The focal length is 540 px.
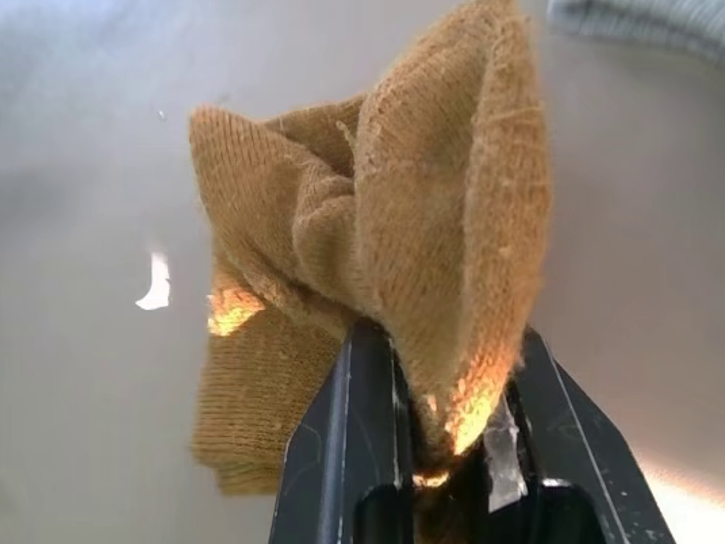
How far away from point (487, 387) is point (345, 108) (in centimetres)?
7.3

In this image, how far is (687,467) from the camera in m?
0.10

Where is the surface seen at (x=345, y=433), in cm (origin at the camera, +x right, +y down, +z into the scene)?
(-0.2, 1.8, 6.0)

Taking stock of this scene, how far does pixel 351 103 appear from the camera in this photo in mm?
114

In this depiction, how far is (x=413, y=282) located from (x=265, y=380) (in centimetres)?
4.8

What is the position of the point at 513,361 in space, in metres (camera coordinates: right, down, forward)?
(0.018, 0.011, 0.064)

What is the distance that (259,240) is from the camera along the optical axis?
0.10 metres

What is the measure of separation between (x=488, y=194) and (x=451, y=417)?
0.03 metres

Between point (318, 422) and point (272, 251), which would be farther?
point (272, 251)

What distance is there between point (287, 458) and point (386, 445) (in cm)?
1.2

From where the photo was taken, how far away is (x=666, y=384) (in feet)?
0.33

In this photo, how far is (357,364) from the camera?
68 millimetres

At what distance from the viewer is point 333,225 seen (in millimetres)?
87

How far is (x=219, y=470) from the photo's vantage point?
106 mm

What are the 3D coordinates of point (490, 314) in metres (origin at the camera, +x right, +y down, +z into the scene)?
(0.015, 0.005, 0.062)

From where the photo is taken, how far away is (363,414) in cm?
6.1

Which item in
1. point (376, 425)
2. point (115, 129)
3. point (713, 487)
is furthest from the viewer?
point (115, 129)

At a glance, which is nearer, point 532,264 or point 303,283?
point 532,264

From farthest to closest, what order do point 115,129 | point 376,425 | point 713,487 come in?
point 115,129, point 713,487, point 376,425

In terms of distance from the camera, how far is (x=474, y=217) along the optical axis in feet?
0.21

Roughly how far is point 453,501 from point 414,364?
0.060 ft

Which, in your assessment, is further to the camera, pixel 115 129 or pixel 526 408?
pixel 115 129
